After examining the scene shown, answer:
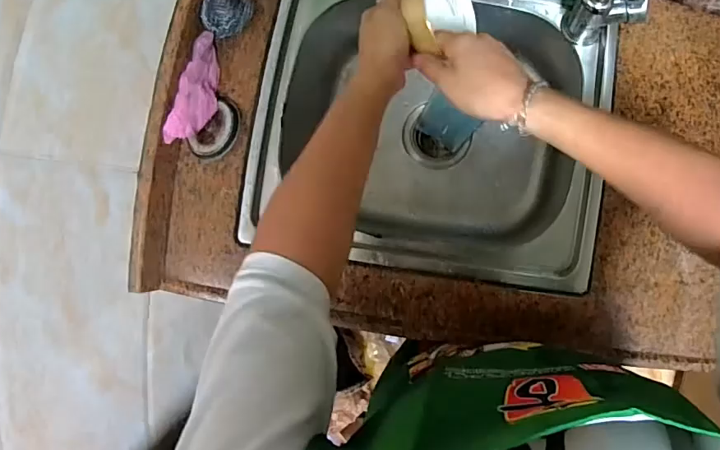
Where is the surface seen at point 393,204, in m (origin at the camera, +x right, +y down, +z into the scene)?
(0.054, -0.034, 0.823)

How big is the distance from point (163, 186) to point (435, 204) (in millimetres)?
428

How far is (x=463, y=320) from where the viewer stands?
592 mm

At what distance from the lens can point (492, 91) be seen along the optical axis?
38.6 centimetres

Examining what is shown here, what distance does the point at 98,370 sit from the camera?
1.799ft

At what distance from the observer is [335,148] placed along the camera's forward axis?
402 mm

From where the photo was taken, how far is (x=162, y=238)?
665 millimetres

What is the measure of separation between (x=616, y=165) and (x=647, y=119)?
0.291m

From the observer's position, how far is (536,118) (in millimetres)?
367

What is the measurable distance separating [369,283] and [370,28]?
0.997 feet

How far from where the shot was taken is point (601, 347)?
554 mm

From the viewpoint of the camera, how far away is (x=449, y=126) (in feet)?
2.587

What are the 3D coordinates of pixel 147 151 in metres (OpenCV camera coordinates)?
(-0.281, -0.095, 0.614)

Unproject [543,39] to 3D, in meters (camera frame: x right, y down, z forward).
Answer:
(0.260, -0.277, 0.671)

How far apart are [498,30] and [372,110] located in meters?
0.317

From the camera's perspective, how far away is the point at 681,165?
0.972 ft
